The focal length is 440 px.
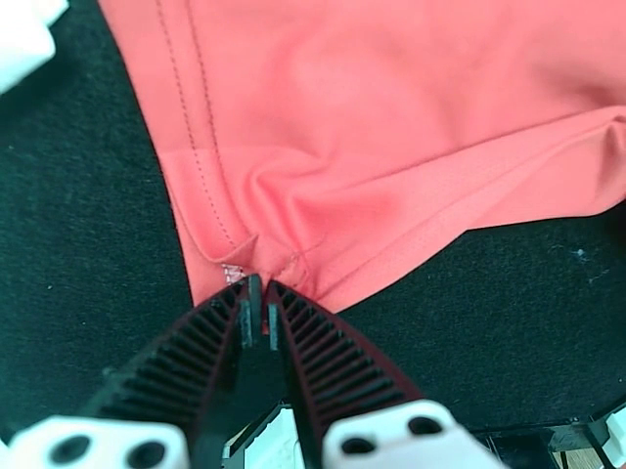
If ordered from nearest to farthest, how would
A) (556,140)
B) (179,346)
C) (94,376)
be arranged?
(179,346) → (556,140) → (94,376)

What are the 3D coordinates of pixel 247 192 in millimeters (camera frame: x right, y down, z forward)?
(-17, -11, 140)

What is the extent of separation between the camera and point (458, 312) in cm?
19.8

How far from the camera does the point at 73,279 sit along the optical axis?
17.4 cm

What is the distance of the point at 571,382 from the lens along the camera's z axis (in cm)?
23.6

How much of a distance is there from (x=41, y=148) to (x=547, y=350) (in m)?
0.232

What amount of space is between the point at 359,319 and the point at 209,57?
12.6cm

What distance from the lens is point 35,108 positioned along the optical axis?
135 millimetres

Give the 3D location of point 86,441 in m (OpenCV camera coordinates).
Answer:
(-0.035, 0.035, 0.073)

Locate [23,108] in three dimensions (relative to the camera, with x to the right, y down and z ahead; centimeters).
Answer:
(-8.4, -3.6, 13.5)

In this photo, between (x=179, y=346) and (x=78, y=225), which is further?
(x=78, y=225)

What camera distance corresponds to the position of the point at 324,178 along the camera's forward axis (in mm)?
140

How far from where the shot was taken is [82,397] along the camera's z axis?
0.707ft

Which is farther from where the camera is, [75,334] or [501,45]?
[75,334]

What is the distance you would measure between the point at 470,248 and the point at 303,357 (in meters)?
0.104

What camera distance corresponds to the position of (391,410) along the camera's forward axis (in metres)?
0.081

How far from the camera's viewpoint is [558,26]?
12.1 centimetres

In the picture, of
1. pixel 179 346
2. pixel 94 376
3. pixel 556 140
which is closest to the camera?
pixel 179 346

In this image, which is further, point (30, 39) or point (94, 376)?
point (94, 376)

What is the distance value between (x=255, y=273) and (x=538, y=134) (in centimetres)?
9.9

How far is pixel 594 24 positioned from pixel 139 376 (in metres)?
0.145

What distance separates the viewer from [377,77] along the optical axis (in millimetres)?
126

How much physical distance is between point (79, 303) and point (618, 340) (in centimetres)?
25.0
